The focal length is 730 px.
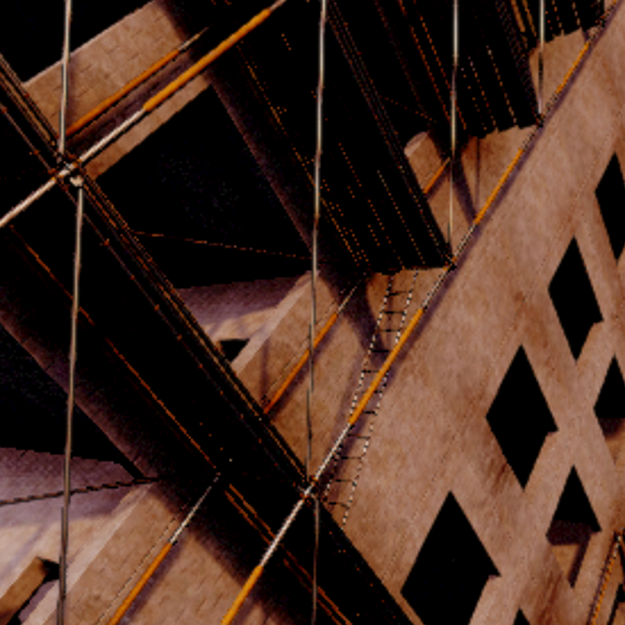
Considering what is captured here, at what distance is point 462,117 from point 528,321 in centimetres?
486

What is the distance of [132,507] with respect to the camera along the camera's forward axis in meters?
8.24

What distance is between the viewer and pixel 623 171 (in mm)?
20414

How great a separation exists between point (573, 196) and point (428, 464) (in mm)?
8766

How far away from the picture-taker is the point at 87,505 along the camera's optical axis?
9536 millimetres

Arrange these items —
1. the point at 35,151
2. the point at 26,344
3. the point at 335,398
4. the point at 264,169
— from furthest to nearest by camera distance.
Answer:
the point at 335,398 > the point at 264,169 > the point at 26,344 > the point at 35,151

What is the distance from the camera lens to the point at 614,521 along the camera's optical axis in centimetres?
1907

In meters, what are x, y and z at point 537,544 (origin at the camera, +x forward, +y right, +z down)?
(15.56, 5.09, 5.22)

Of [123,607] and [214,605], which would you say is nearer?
[123,607]

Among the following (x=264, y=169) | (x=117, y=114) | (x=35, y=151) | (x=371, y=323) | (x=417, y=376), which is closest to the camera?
(x=35, y=151)

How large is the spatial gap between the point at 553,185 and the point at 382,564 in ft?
32.7

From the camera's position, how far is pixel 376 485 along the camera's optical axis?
11.4 metres

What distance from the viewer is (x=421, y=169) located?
12815 mm

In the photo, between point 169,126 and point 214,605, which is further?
point 169,126

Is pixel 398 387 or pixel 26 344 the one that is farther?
pixel 398 387

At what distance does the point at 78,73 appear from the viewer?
26.7ft

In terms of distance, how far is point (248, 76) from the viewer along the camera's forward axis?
962 centimetres

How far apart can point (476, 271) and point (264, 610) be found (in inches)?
299

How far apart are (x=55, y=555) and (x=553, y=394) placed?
1155 centimetres

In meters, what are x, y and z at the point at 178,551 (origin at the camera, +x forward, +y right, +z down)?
(8.65, -1.55, 2.87)

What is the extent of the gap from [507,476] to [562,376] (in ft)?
11.3

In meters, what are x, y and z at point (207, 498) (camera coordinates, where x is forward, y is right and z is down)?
(9.00, -1.25, 2.34)

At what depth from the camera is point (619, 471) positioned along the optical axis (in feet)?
64.7
